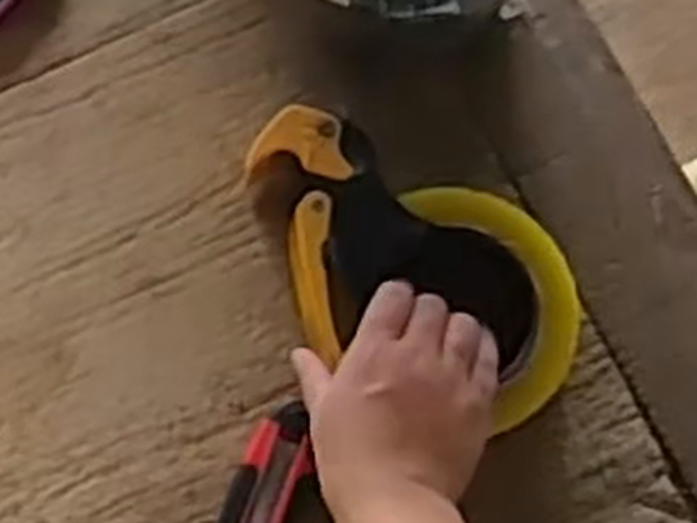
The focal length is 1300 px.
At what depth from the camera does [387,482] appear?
0.56 metres

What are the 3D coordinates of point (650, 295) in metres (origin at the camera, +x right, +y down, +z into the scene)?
(0.156, 0.017, 0.685)

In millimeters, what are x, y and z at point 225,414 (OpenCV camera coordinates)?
(-62, 78, 657)

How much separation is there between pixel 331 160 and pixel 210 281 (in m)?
0.10

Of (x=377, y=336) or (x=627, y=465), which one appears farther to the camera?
(x=627, y=465)

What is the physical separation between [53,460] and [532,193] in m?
0.29

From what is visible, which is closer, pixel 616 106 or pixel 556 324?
pixel 556 324

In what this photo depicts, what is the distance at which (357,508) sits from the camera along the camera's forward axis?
55.9 cm

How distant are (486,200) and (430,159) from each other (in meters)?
0.07

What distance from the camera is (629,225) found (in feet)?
2.28

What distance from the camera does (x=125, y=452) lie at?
25.69 inches

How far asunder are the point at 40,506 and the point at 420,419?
205 millimetres

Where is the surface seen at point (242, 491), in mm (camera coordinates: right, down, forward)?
(-52, 112, 636)

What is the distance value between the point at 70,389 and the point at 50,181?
0.361 feet

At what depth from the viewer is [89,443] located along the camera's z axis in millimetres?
652

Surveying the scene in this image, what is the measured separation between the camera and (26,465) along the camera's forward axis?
2.122 feet

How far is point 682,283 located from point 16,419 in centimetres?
34.9

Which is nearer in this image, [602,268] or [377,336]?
[377,336]

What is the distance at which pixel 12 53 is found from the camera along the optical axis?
2.252ft

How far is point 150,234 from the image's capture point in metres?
0.67

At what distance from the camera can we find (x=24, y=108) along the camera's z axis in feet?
2.23
